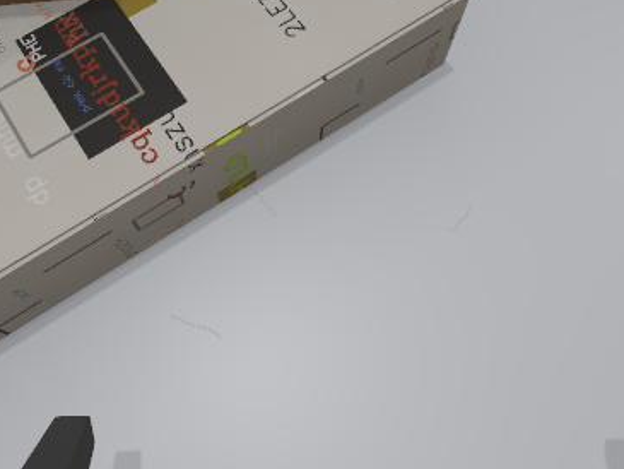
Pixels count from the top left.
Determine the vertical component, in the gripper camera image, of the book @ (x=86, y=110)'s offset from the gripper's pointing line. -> up 0.040 m
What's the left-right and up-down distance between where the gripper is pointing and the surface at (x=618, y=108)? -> right 0.075 m, up 0.031 m
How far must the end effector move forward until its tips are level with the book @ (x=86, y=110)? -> 0.053 m
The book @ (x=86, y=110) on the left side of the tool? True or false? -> true
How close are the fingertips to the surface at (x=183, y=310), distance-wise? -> 0.058 m
